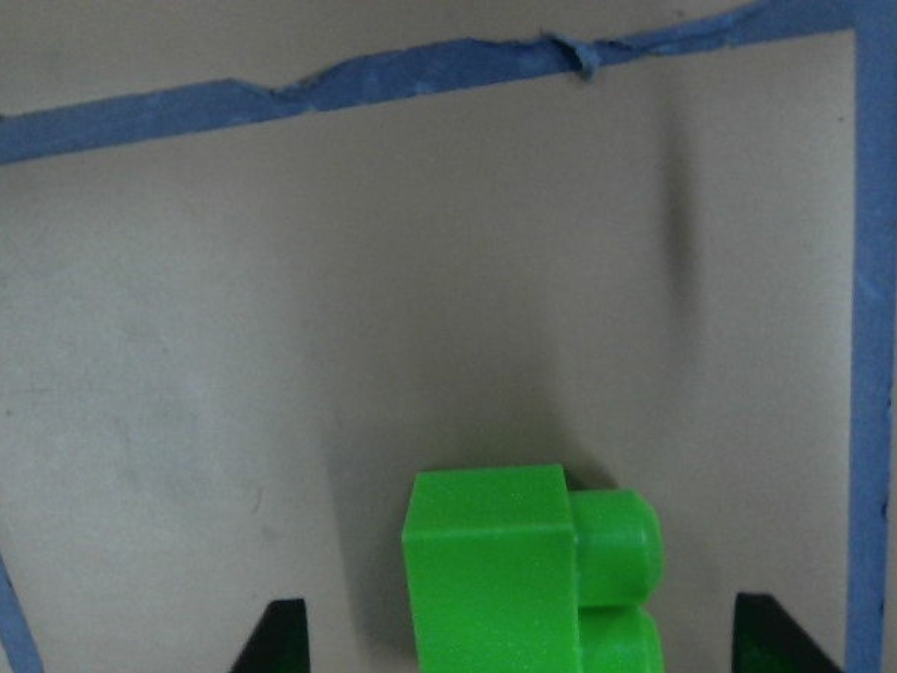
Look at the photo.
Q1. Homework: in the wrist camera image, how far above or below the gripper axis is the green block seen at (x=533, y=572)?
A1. Up by 0.012 m

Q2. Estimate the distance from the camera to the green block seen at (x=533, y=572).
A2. Approx. 0.153 m

